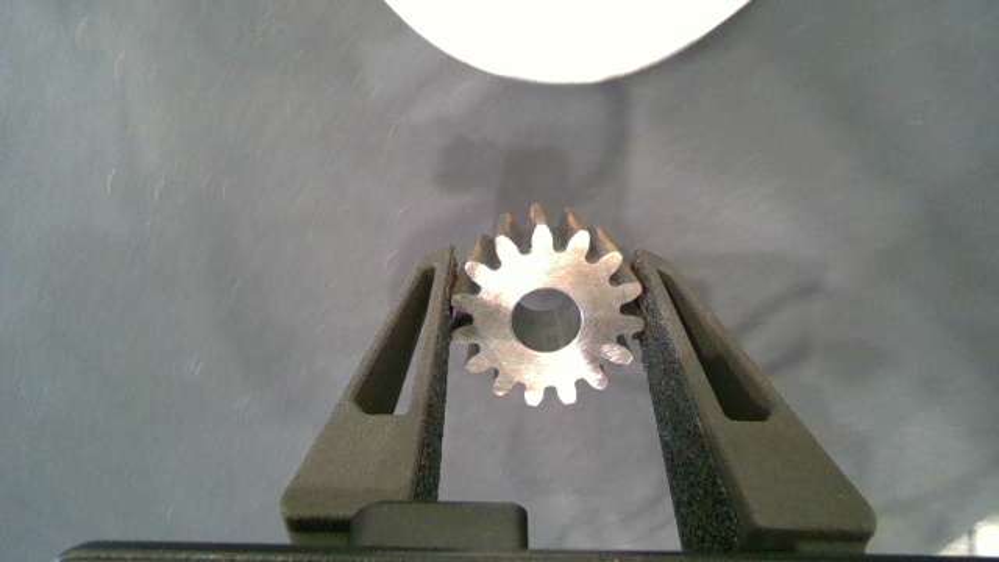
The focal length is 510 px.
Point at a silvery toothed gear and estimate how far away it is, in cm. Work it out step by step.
Location: (553, 280)
Endpoints: (477, 373), (612, 245)
Size in the image = sqrt((612 - 477)**2 + (373 - 245)**2) = 186 px
True size ~ 3.9 cm
Distance from the camera = focal length * true size / size in the image = 510 * 3.9 / 186 = 10.7 cm
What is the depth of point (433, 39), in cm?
14.9
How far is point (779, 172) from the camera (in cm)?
16.3
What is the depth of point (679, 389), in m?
0.089
